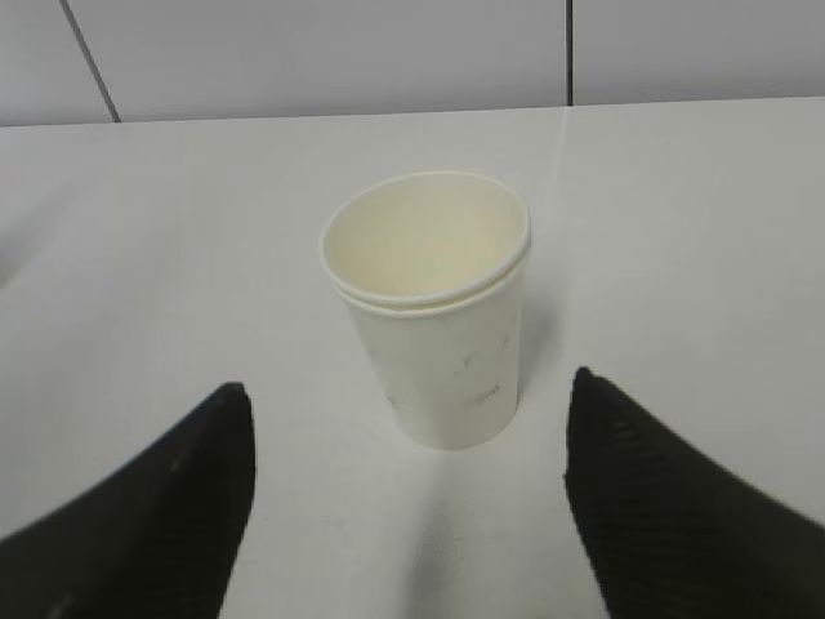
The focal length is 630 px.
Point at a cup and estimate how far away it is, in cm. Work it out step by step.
Position in the image: (426, 252)
Edges: (396, 178), (511, 416)
Span in pixels = sqrt((511 - 396)^2 + (416 - 178)^2) = 264 px
Physical span: about 10.3 cm
Distance = focal length * physical span / span in pixels = 630 * 10.3 / 264 = 24.6 cm
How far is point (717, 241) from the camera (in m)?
0.316
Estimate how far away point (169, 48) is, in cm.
53.2
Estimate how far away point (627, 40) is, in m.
0.433
